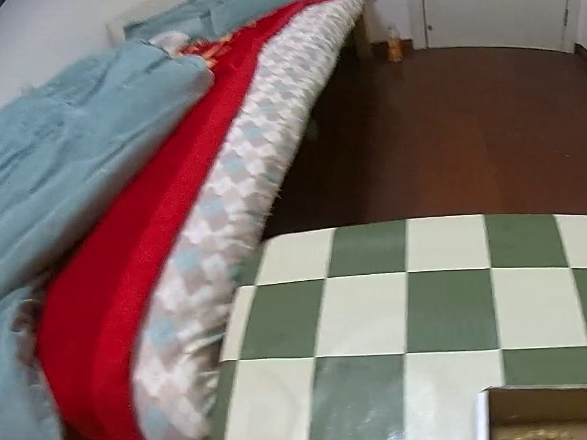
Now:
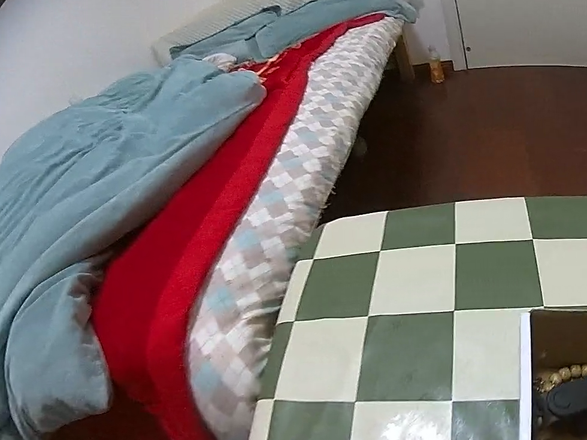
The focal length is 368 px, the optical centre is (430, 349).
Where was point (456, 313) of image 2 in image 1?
[408, 356]
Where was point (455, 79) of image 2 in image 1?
[414, 58]
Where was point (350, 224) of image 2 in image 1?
[294, 242]
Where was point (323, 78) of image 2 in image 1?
[274, 63]
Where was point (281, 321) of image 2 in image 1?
[225, 358]
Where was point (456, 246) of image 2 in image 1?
[408, 275]
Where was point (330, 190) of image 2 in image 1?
[276, 194]
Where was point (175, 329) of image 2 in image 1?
[118, 368]
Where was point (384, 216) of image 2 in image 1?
[332, 234]
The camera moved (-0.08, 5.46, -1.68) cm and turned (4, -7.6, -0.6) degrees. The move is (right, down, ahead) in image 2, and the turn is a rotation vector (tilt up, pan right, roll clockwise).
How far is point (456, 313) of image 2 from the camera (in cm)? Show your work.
Match in image 1: (408, 356)
Lens distortion: small
Without the rotation = (408, 356) rotated by (-4, 7.6, 0.6) degrees = (457, 382)
Parallax in y = 382 − 313 = 69 px
Pixels from centre = 382 − 349 = 33 px
Depth = (focal length × move down − pixels from centre × move ahead) ÷ parallax = (368 × 5.46 − 33 × (-1.68)) ÷ 69 = (2009.28 − (-55.44)) ÷ 69 = 2064.72 ÷ 69 = 29.9 cm
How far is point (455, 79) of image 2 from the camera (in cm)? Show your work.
Match in image 1: (414, 58)
Lens distortion: too large to triangulate
Estimated depth ≈ 159.0 cm
